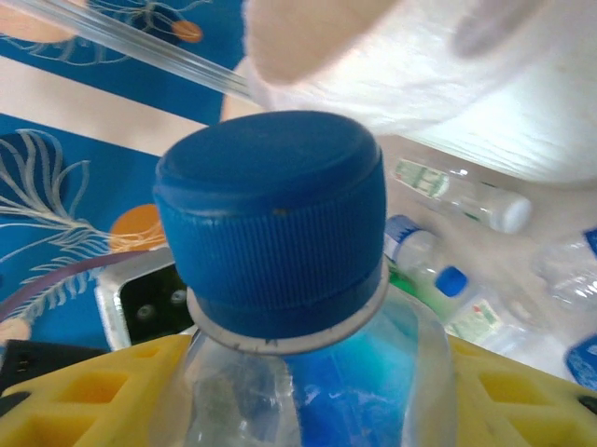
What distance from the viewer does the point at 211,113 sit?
2.878 feet

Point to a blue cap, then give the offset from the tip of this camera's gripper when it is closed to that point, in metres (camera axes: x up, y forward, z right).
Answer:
(270, 223), offset (0.034, -0.040, -0.005)

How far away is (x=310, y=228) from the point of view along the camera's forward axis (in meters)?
0.056

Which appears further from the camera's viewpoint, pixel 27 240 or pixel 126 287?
pixel 27 240

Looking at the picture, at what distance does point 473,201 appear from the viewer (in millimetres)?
372

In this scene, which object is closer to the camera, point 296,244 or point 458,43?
point 296,244

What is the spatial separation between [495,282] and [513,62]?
0.924 ft

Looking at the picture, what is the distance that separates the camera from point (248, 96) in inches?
36.69

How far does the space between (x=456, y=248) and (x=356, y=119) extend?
292 mm

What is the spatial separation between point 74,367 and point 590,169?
34.7 centimetres

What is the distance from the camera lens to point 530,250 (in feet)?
1.178

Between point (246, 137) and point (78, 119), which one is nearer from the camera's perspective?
point (246, 137)

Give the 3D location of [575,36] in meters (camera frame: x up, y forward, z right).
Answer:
(0.080, 0.156, 0.119)

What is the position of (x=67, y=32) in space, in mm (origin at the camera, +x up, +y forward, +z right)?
(384, 726, -458)

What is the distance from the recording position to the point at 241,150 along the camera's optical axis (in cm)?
6.6

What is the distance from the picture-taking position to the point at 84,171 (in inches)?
27.83

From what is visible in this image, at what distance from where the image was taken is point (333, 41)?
327 mm

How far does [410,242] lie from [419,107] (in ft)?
0.875
